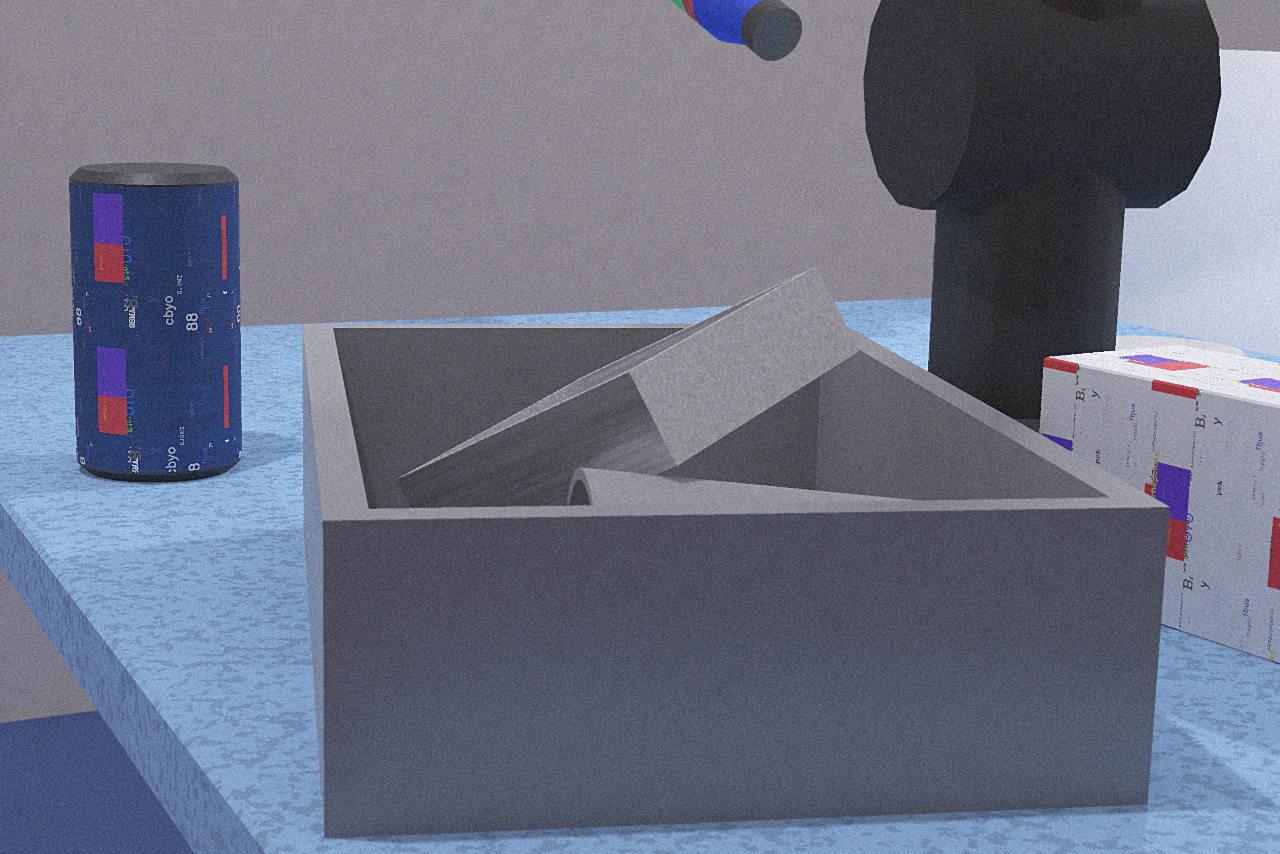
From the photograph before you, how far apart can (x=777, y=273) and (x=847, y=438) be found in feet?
9.489

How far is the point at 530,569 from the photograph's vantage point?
1.591 feet

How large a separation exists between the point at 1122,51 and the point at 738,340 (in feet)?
0.980

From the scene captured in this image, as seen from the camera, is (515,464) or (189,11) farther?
(189,11)

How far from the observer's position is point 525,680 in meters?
0.490

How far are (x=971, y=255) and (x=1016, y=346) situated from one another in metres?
0.040

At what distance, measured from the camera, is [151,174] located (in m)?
0.821

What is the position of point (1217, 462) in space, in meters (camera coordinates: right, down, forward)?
(0.177, 0.011, 0.653)

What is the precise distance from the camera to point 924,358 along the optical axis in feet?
3.937

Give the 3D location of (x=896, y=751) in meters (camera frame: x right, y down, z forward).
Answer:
(0.061, 0.077, 0.509)

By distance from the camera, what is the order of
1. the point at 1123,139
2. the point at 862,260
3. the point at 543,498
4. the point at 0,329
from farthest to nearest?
1. the point at 862,260
2. the point at 0,329
3. the point at 1123,139
4. the point at 543,498

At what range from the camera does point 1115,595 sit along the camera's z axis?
51.1cm

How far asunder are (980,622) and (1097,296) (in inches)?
13.98

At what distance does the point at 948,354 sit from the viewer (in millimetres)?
847

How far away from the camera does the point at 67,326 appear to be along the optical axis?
3074mm

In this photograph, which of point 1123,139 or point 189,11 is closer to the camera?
point 1123,139

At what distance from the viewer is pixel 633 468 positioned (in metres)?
0.558
